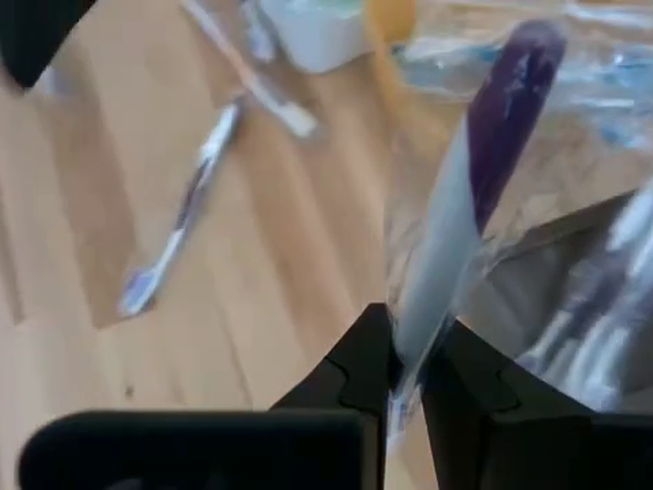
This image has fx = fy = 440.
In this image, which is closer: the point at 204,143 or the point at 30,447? The point at 30,447.
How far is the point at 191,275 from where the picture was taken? ~13.2 inches.
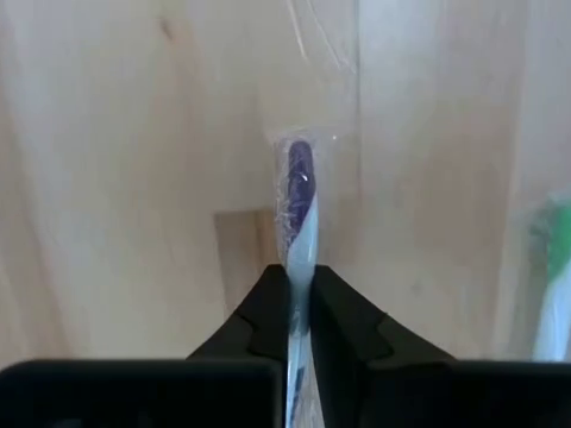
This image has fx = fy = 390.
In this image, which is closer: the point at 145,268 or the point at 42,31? The point at 42,31.
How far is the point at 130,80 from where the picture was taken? ~3.9 inches.
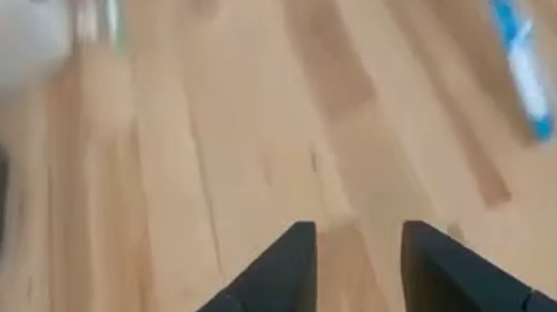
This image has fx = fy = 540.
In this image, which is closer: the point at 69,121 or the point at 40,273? The point at 40,273.
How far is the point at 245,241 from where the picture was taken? ~13.5 inches.
